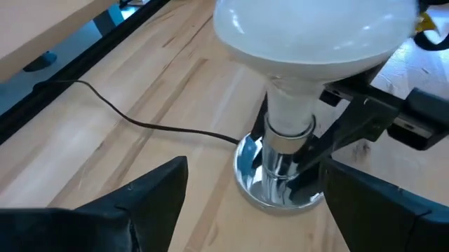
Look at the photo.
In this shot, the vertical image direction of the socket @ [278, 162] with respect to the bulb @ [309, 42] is down.
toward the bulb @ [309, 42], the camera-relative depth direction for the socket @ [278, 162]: closer
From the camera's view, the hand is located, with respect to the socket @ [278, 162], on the left.
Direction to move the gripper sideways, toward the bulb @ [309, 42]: right.
